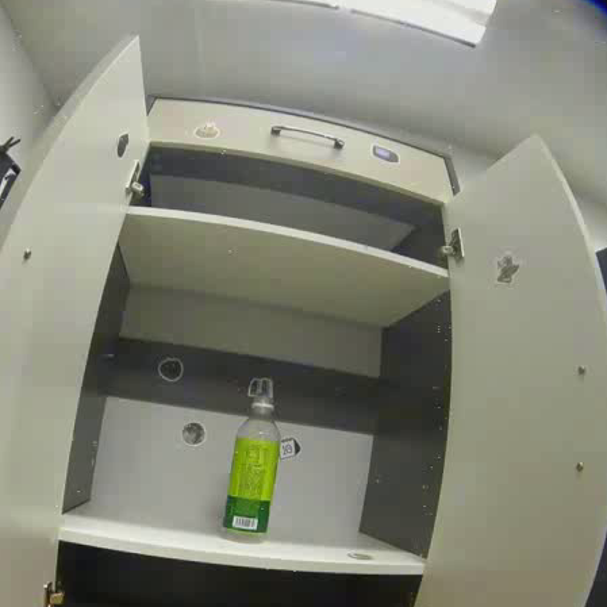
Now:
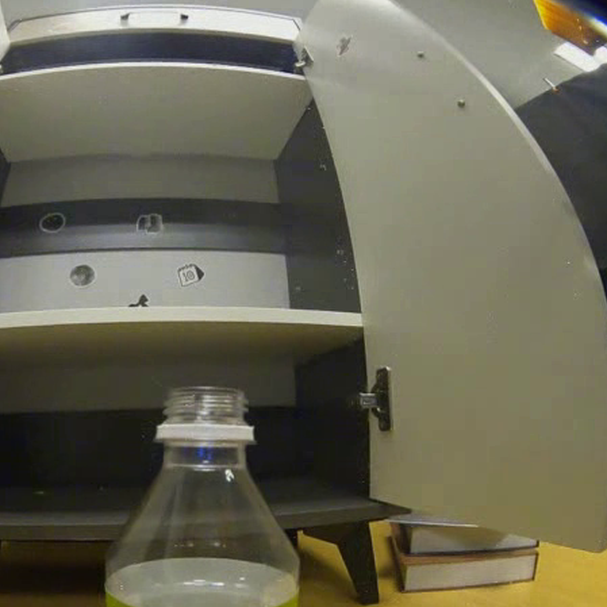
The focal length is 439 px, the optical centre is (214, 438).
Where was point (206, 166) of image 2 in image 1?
[321, 327]
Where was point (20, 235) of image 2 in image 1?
[139, 377]
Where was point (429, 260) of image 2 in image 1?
[486, 566]
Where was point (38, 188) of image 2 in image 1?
[157, 321]
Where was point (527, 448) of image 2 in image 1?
out of view
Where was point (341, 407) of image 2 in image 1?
[387, 605]
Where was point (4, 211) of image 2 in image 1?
[124, 344]
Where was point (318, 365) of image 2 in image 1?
hidden
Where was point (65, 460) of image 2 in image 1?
[154, 591]
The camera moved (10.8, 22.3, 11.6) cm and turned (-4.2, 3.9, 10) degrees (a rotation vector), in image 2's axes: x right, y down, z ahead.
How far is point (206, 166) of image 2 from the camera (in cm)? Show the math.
In image 1: (321, 327)
Lens distortion: too large to triangulate
Estimated depth ≈ 60.9 cm
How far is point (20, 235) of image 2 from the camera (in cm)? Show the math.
In image 1: (139, 377)
Lens distortion: too large to triangulate
Estimated depth ≈ 57.3 cm
